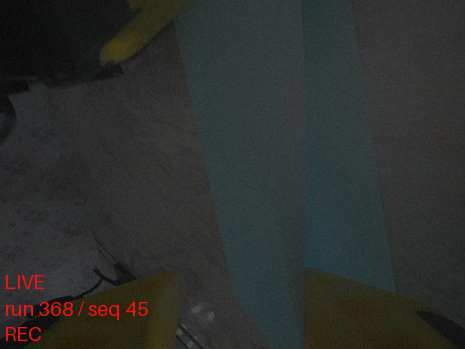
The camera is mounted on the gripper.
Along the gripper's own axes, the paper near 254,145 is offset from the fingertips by 9 mm to the right, 27 mm up and 57 mm forward.
